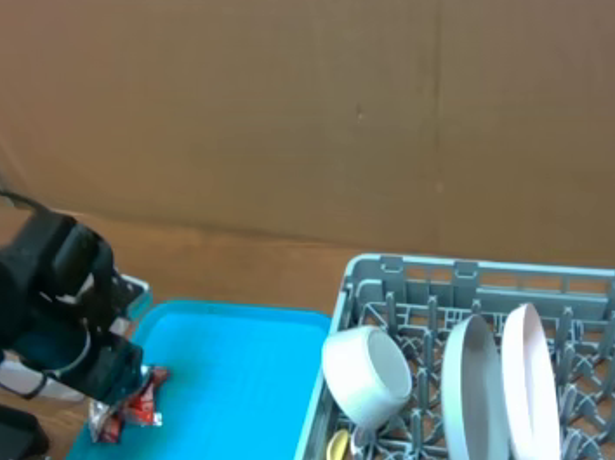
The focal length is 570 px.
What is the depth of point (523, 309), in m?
0.53
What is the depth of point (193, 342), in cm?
81.0
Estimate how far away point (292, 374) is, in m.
0.75
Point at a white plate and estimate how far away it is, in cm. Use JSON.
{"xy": [482, 422], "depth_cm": 56.9}
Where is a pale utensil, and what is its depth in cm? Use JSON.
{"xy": [336, 448], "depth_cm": 63.0}
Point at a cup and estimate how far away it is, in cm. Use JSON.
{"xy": [365, 370], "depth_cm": 58.8}
